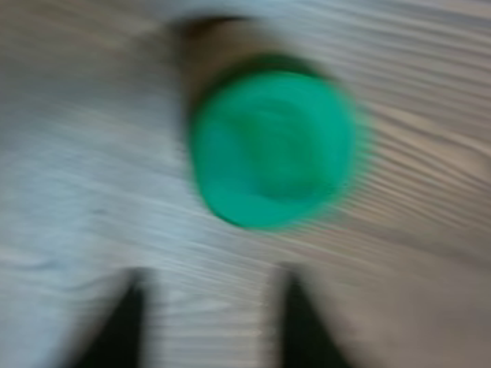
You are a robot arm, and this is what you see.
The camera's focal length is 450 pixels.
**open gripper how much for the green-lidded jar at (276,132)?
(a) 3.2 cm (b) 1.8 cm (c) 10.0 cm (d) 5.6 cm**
d

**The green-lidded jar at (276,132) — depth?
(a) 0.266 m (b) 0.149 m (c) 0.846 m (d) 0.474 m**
b

